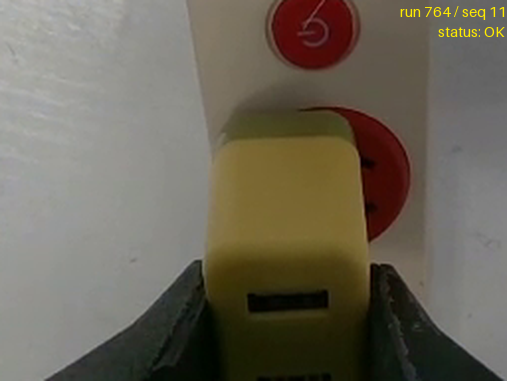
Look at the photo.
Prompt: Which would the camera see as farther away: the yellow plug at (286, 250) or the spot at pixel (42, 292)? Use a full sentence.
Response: Of the yellow plug at (286, 250) and the spot at pixel (42, 292), the one sitting further away is the spot at pixel (42, 292).

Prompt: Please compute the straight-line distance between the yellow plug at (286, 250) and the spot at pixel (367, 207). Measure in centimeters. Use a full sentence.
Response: The Euclidean distance from the yellow plug at (286, 250) to the spot at pixel (367, 207) measures 4.4 centimeters.

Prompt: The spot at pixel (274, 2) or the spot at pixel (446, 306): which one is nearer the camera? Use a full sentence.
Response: For the spot at pixel (274, 2) versus the spot at pixel (446, 306), closer to the camera is the spot at pixel (274, 2).

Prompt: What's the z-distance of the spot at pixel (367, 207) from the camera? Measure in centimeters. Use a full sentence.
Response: The spot at pixel (367, 207) sits 16.5 centimeters from the camera.

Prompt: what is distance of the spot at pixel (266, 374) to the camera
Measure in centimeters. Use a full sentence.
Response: In camera coordinates, the spot at pixel (266, 374) has a depth of 13.4 centimeters.

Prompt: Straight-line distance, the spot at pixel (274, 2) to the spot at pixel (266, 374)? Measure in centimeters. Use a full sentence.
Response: distance from the spot at pixel (274, 2) to the spot at pixel (266, 374) is roughly 6.5 centimeters

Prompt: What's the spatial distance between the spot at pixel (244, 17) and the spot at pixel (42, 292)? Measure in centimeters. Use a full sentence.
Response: Measured in 3D, the distance from the spot at pixel (244, 17) to the spot at pixel (42, 292) is 10.9 centimeters.

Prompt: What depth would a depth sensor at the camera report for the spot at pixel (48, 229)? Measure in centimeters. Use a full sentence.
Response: The distance between the lens and the spot at pixel (48, 229) is 20.1 centimeters.

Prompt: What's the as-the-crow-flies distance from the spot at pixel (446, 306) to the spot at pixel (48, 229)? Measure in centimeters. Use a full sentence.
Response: Taking depth into account, the spot at pixel (446, 306) and the spot at pixel (48, 229) are 11.0 centimeters apart.

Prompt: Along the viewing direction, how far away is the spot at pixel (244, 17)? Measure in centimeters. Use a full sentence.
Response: Relative to the camera, the spot at pixel (244, 17) sits at a depth of 14.0 centimeters.

